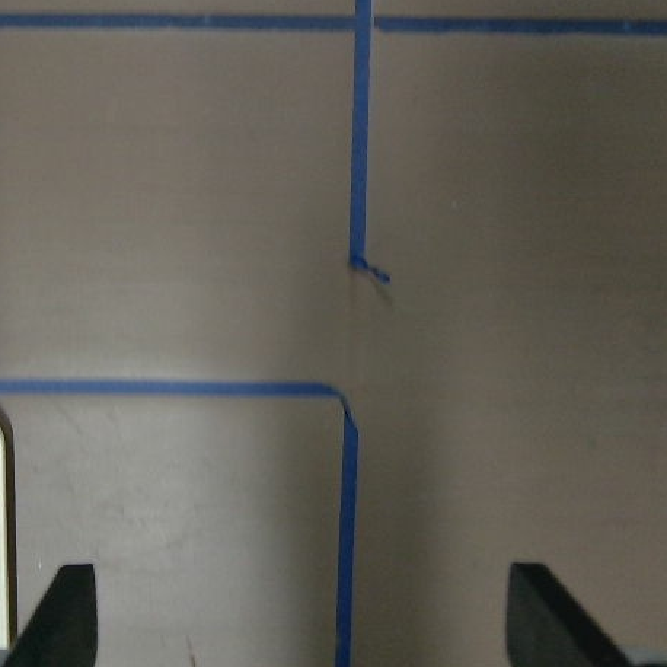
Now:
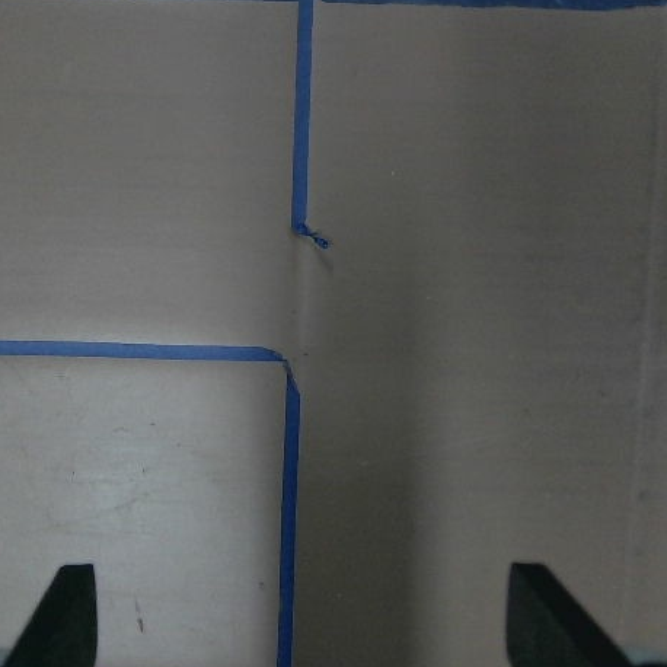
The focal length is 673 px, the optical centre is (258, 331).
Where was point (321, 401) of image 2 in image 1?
[379, 436]
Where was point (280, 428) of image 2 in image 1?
[336, 464]
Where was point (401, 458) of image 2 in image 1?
[461, 493]
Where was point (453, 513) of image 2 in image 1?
[514, 548]
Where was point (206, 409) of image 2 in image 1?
[259, 446]
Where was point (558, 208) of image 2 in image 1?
[628, 234]
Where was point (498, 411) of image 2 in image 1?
[562, 444]
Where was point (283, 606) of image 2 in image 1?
[339, 643]
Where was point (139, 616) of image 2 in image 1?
[191, 655]
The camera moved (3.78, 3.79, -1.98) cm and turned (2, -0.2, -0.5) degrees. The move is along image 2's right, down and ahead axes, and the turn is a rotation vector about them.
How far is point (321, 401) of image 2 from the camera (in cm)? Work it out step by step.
Match in image 1: (379, 436)
Lens distortion: small
Corrected for the turn = (379, 436) rotated by (-2, 0.2, 0.5) degrees = (381, 461)
Shift in x = 381 − 321 = 60 px
Pixels from centre = 381 − 258 = 123 px
Depth = (focal length × move right − pixels from centre × move ahead) / shift = (673 × 3.78 − 123 × (-1.98)) / 60 = (2543.94 − (-243.54)) / 60 = 2787.48 / 60 = 46.5 cm
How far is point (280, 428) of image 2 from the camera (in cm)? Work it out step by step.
Match in image 1: (336, 464)
Lens distortion: small
Corrected for the turn = (336, 464) rotated by (-2, 0.2, 0.5) degrees = (338, 489)
Shift in y = 489 − 428 = 61 px
Pixels from centre = 489 − 331 = 158 px
Depth = (focal length × move down − pixels from centre × move ahead) / shift = (673 × 3.79 − 158 × (-1.98)) / 61 = (2550.67 − (-312.84)) / 61 = 2863.51 / 61 = 46.9 cm
